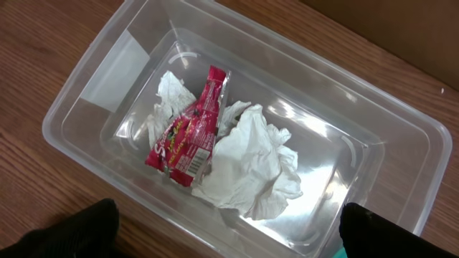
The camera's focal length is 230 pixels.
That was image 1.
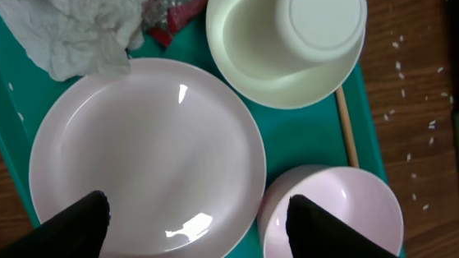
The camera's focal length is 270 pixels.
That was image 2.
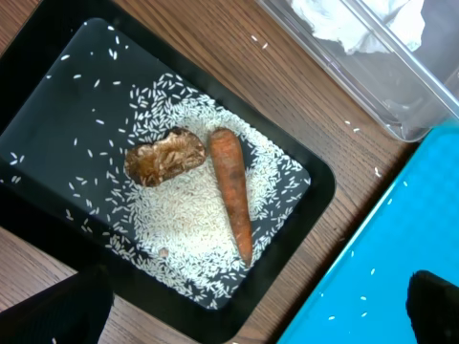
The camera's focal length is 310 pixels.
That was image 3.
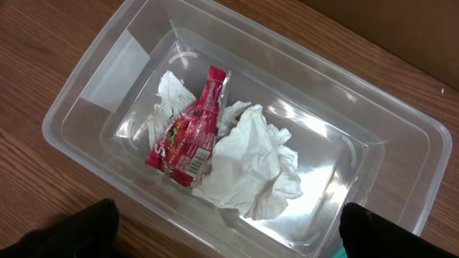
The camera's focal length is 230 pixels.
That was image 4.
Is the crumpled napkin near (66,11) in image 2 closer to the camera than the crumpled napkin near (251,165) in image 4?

yes

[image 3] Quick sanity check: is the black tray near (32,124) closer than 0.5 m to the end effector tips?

yes

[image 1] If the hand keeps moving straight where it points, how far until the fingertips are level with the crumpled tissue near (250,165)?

about 0.150 m

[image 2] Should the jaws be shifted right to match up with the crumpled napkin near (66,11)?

no

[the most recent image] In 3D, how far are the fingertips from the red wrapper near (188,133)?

about 0.181 m

